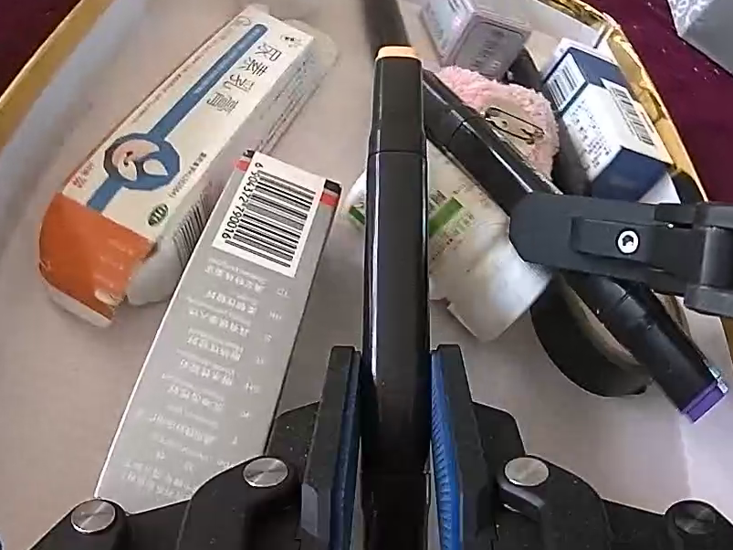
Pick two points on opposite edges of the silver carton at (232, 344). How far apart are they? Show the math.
Real size ≈ 2.6 cm
Endpoints: (162, 318), (288, 366)
Apparent size = √((288 − 162)² + (366 − 318)²) = 135 px
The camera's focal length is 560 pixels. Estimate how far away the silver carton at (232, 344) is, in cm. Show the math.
Depth = focal length × real size ÷ apparent size = 560 × 2.6 ÷ 135 = 10.8 cm
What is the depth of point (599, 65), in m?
0.245
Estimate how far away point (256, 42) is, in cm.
17.7
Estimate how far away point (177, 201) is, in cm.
12.7
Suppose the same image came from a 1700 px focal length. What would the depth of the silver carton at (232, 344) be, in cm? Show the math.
Depth = focal length × real size ÷ apparent size = 1700 × 2.6 ÷ 135 = 32.7 cm
